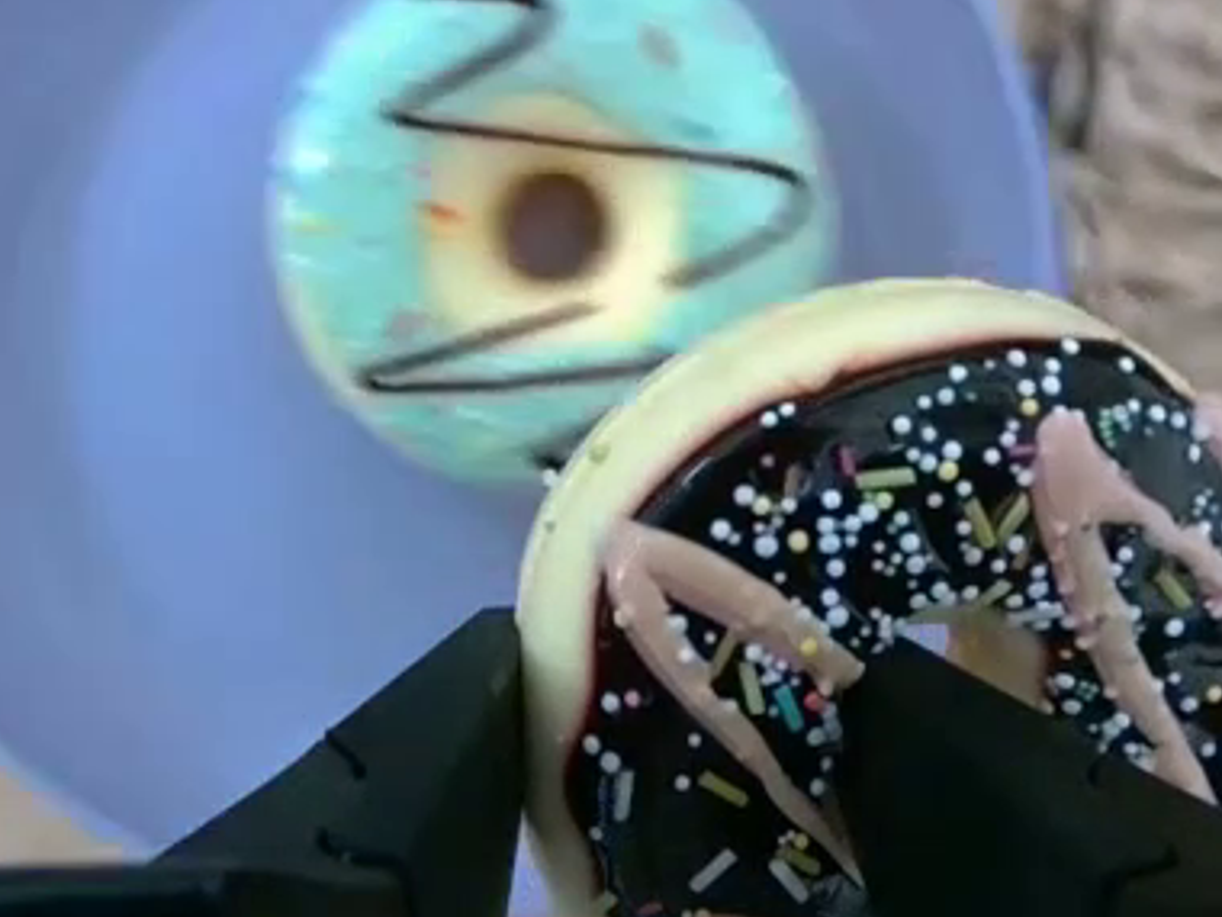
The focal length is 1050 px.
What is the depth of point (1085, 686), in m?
0.096
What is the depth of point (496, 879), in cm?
8.3
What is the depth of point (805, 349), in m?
0.089
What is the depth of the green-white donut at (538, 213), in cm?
15.1
